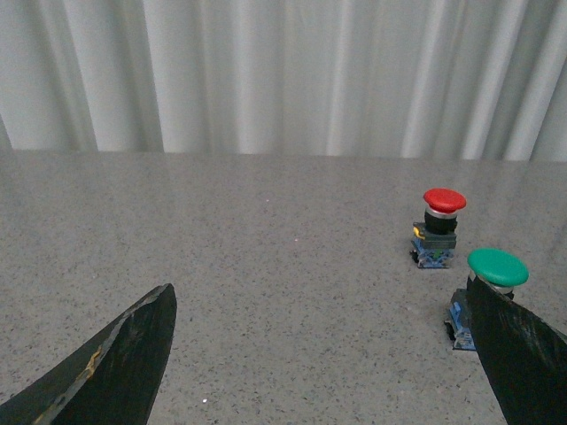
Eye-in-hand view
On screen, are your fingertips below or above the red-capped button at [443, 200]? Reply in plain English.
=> In the photo, the fingertips are below the red-capped button at [443, 200].
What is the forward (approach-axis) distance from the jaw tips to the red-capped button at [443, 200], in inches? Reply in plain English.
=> The red-capped button at [443, 200]: 8.5 in.
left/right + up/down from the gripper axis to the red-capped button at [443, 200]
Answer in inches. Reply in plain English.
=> To line the gripper up with the red-capped button at [443, 200] in its own frame, it should move 5.5 in right and 3.3 in down.
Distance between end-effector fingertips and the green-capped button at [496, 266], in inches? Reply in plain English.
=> About 7.8 in.
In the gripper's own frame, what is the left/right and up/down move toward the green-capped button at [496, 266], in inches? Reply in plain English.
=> The gripper should go 5.4 in right and 3.3 in down.
